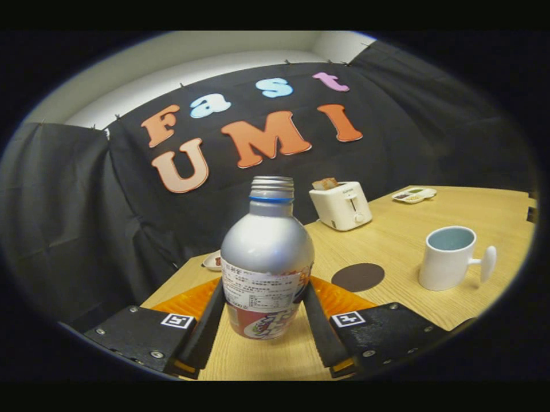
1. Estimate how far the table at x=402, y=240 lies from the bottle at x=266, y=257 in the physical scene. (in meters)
0.394 m
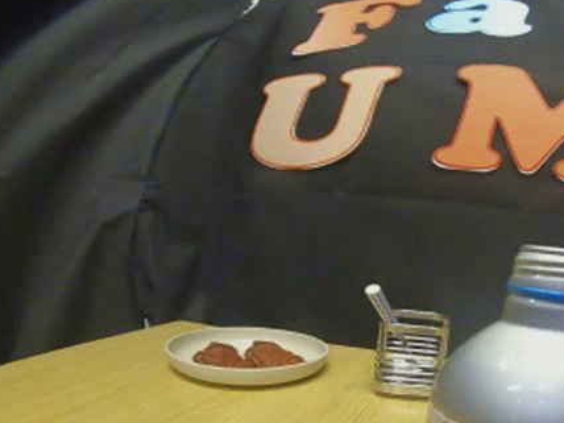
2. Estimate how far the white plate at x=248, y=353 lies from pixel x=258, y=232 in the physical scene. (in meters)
0.424 m
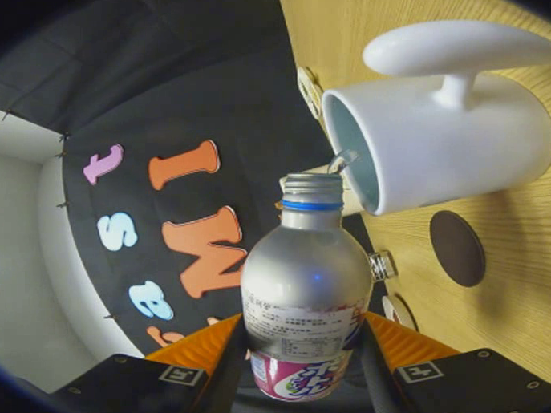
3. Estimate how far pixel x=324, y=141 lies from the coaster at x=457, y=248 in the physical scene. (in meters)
0.688 m
